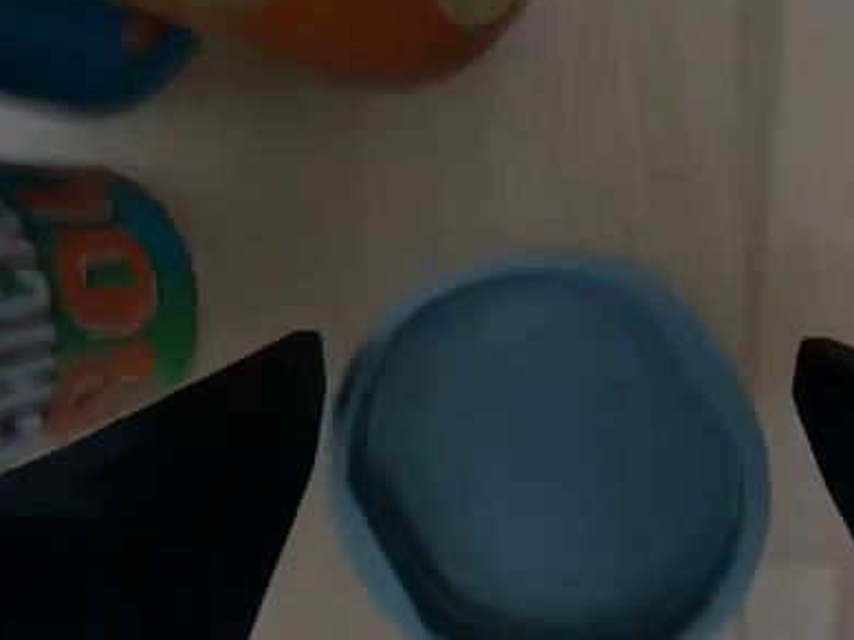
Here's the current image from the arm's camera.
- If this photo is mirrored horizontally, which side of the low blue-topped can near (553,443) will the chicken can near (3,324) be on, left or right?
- right
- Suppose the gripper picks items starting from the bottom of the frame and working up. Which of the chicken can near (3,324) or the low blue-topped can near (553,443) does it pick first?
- the low blue-topped can
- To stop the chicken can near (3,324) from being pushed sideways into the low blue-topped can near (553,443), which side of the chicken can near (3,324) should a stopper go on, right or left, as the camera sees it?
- right
